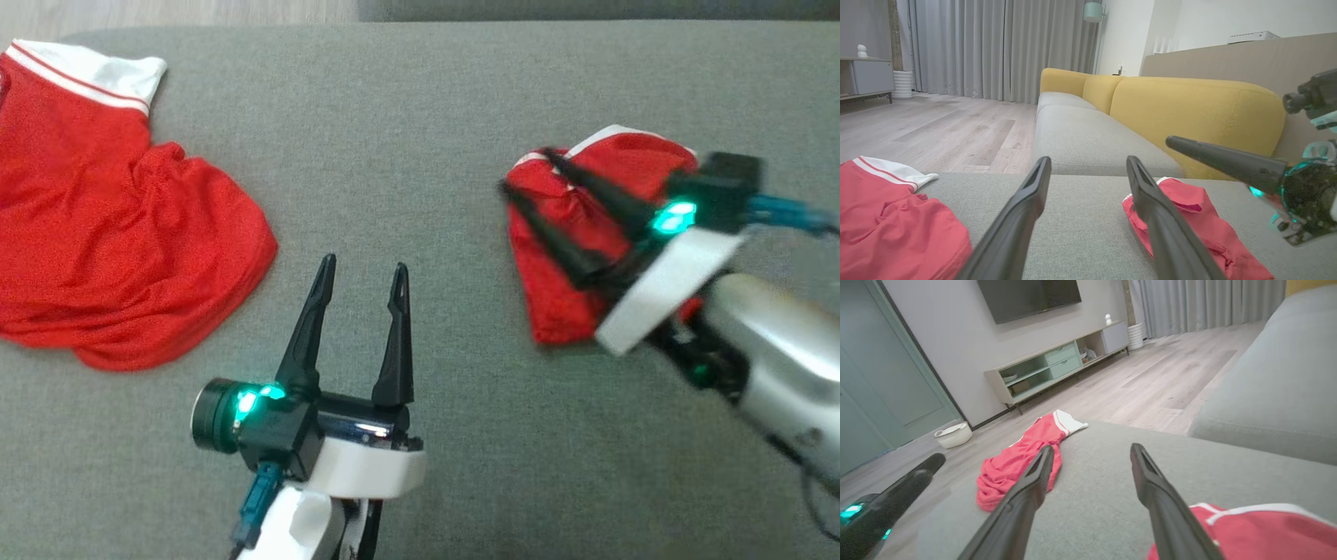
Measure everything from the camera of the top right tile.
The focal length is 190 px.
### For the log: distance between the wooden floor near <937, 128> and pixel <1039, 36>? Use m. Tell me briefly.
Somewhere around 2.45 meters.

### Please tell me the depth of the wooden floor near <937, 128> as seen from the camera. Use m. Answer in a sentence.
The wooden floor near <937, 128> sits about 1.65 meters away.

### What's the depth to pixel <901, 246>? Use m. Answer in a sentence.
Its depth is about 0.20 meters.

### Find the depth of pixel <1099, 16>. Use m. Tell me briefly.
Roughly 2.88 meters from the viewpoint.

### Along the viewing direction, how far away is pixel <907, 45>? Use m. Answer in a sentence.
The depth is 2.77 meters.

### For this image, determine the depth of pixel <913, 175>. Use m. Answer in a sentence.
It's roughly 0.34 meters from the lens.

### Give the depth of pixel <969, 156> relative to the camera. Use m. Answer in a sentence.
It's 1.25 meters away.

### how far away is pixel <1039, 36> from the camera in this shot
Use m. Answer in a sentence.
I'd estimate 3.26 meters.

